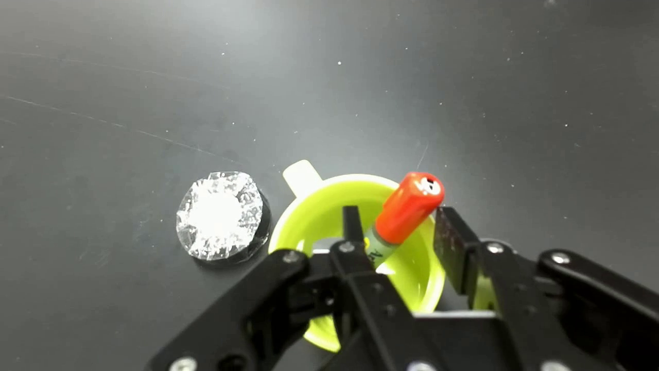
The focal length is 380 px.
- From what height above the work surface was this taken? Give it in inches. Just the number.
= 10.9
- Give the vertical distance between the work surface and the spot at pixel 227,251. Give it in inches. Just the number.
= 0.8
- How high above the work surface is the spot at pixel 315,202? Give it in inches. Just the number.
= 3.5
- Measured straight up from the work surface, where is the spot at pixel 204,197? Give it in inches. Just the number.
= 0.9
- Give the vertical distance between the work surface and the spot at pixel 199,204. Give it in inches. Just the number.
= 0.9
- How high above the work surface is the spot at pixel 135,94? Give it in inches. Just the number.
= 0.0
